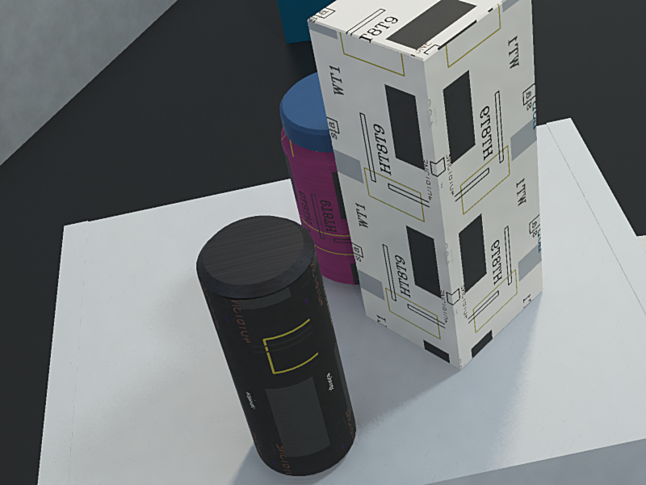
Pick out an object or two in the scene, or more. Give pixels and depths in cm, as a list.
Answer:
- box [436,162]: 46.6 cm

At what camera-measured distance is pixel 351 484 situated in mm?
515

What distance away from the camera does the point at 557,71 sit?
3249 mm

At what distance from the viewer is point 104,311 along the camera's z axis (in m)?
0.64

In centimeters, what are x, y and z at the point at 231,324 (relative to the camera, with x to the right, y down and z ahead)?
(-4.0, 3.6, 45.2)

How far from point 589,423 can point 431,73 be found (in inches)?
7.88

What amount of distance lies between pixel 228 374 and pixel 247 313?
149 mm

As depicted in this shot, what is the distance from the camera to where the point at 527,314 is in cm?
58.1

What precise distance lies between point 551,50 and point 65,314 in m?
2.92

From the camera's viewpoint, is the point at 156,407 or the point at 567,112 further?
the point at 567,112

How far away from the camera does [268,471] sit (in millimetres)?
530

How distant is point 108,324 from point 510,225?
25.3cm

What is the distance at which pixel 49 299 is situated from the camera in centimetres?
284.1

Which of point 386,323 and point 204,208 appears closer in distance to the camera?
point 386,323

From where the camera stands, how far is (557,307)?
0.58 metres

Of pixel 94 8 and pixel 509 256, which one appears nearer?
pixel 509 256

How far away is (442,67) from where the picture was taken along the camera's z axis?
0.44 m

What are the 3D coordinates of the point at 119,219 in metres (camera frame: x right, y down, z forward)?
(-0.139, -0.016, 0.709)
